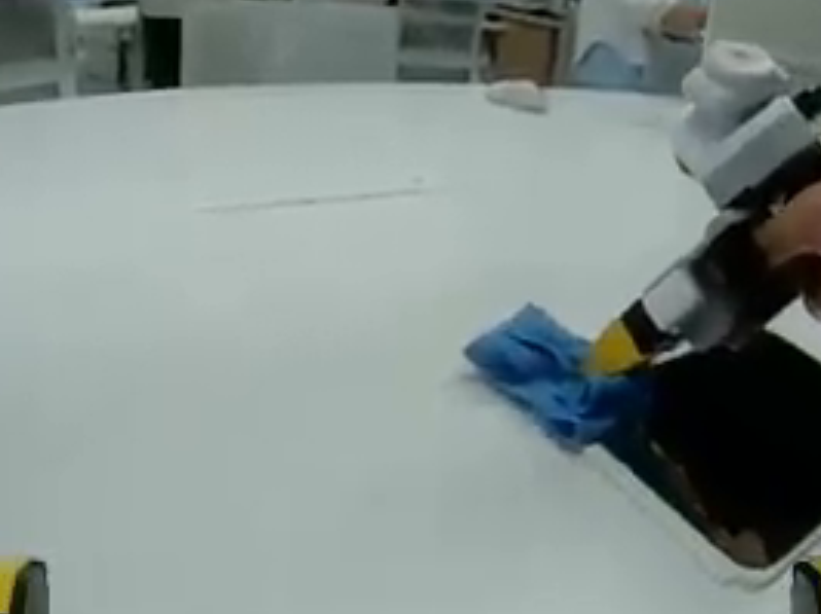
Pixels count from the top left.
Lengthwise, the blue cleaning cloth located at (538, 374) comes in at around 10.9 cm.
The white table located at (233, 377) sits 41.0 cm from the camera.
In the real scene, the white table located at (233, 377) and the blue cleaning cloth located at (538, 374) are separated by 19.2 cm, point to point.
